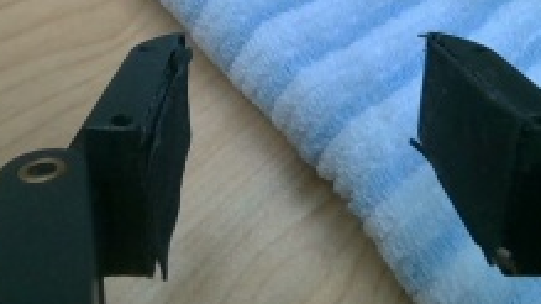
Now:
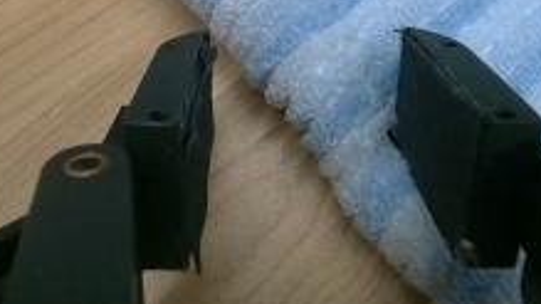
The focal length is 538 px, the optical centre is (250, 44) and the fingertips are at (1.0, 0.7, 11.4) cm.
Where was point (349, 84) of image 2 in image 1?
[381, 160]
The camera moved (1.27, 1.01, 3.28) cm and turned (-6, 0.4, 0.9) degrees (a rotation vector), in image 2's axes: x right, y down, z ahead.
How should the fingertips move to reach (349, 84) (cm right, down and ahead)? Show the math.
In image 1: (381, 160)
Lens distortion: small
With the camera's turn undone = (381, 160) rotated by (6, -0.4, -0.9) degrees = (376, 100)
Shift in x = 376 - 349 = 27 px
Pixels from centre = 376 - 250 = 126 px
Depth = (focal length × move right - pixels from centre × move ahead) / shift = (538 × 1.27 - 126 × 3.28) / 27 = (683.26 - 413.28) / 27 = 269.98 / 27 = 10.0 cm
Right of the camera = (x - centre x) × depth / focal length = (349 - 250) × 10.0 / 538 = 1.8 cm
Down from the camera = (y - centre y) × depth / focal length = (84 - 44) × 10.0 / 538 = 0.7 cm
From the fingertips = (right, down, depth) - fingertips = (1.8, 0.7, 10.0) - (1.0, 0.7, 11.4) = (0.8, 0.0, -1.4) cm
Would closing now pinch that exact spot? yes
